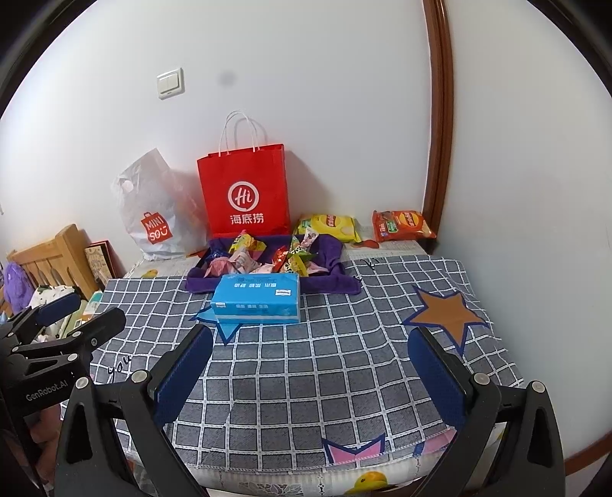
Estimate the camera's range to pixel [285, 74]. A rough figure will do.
0.49m.

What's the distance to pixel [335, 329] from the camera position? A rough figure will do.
0.39m.

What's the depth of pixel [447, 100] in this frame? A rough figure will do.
0.48m.

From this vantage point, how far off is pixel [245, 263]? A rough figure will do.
0.50m.

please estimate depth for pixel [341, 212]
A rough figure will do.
0.74m.

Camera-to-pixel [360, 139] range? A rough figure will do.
0.61m.

